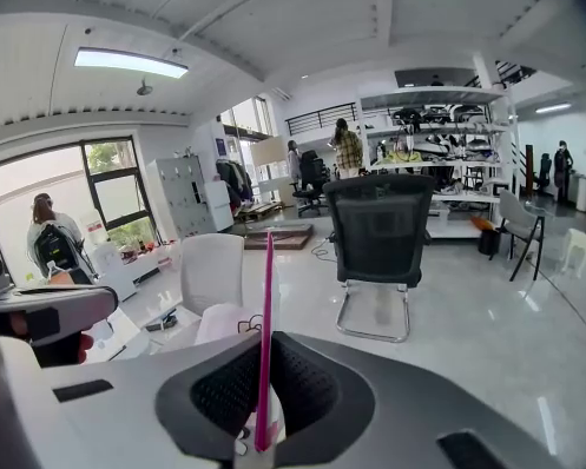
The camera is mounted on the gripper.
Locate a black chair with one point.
x=377, y=240
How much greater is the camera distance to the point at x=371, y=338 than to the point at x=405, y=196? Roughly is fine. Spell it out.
thirty-one centimetres
